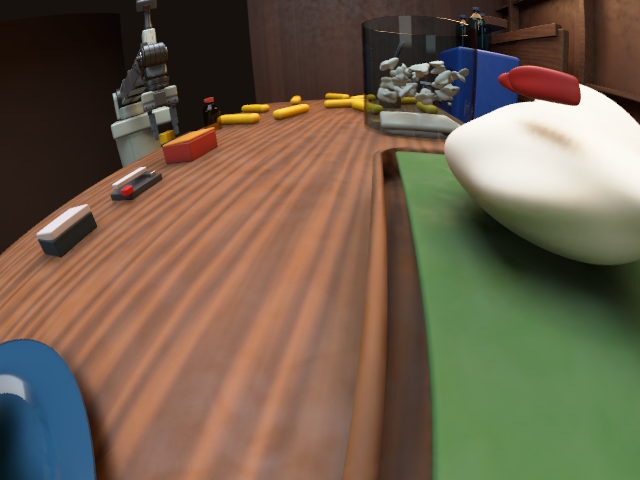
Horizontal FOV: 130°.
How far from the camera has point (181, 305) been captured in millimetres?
221

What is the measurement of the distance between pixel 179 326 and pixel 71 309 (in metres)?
0.15

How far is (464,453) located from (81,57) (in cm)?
491.2

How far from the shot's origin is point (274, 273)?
0.25 m

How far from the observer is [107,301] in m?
0.22

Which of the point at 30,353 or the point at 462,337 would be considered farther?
the point at 30,353

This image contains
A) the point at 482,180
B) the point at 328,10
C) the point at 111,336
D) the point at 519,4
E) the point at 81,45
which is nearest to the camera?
the point at 482,180

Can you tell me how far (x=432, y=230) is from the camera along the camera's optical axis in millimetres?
185

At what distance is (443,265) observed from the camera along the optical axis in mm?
153

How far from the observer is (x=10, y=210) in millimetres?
1836

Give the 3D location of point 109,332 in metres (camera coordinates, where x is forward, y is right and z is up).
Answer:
(0.191, -0.185, -0.081)

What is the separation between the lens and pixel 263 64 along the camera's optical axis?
2.38m

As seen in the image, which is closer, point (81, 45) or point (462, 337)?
point (462, 337)

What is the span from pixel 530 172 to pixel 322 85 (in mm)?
2728

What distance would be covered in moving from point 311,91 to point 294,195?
248.8 cm

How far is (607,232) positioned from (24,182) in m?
4.21

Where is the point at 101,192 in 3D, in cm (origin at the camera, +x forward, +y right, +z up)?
(51.8, -51.3, 11.1)

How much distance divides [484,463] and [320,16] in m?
2.91

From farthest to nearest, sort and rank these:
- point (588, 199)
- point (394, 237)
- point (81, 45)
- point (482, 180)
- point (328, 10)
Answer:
point (81, 45), point (328, 10), point (394, 237), point (482, 180), point (588, 199)

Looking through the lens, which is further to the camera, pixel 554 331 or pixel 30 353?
pixel 30 353

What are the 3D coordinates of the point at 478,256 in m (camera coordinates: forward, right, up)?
(0.157, 0.099, -0.010)

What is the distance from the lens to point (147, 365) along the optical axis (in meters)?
0.17

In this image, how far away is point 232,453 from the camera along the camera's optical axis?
12.0 cm
